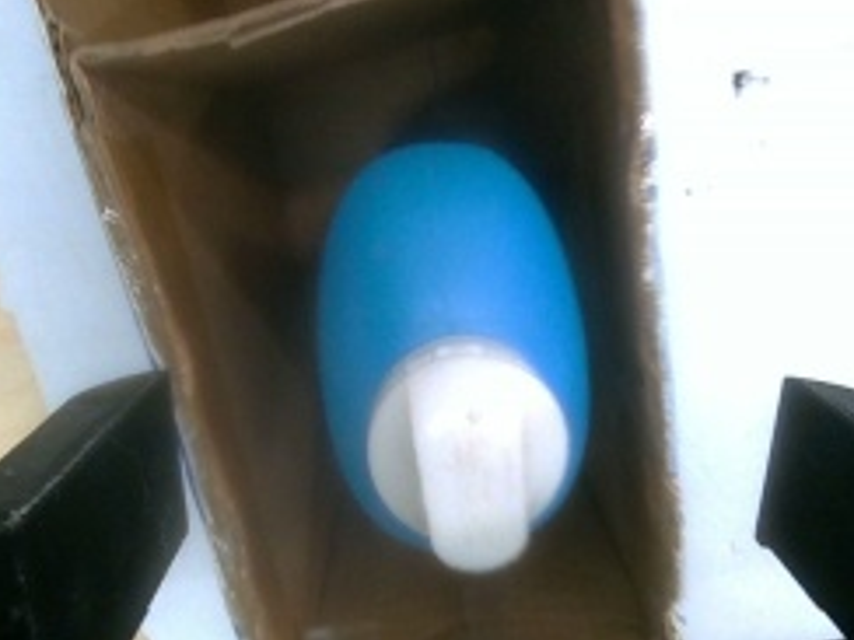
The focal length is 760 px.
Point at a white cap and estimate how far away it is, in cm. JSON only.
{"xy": [453, 382], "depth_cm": 11.6}
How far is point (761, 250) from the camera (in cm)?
29.8
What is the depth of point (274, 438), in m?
0.206
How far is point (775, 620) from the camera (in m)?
0.348
